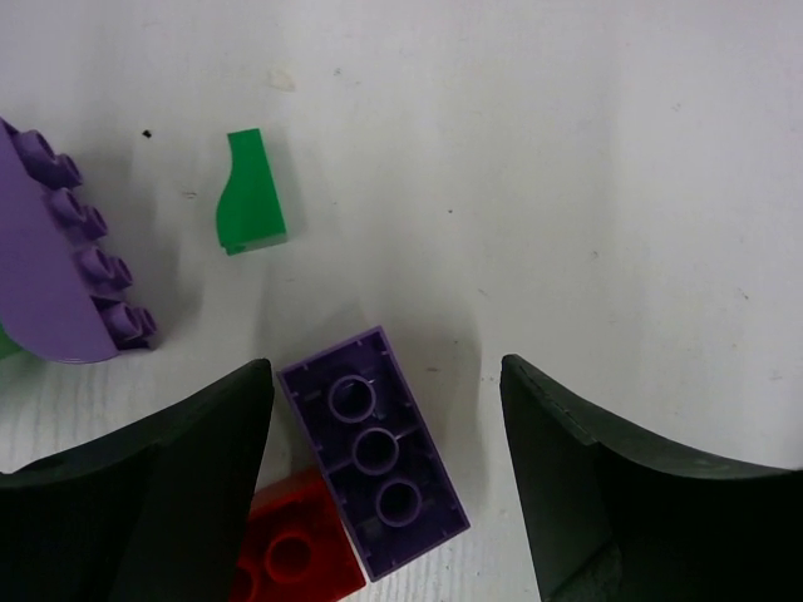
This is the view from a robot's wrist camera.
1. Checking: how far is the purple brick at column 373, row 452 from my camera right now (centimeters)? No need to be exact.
Somewhere near 14 centimeters.
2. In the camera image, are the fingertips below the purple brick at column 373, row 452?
No.
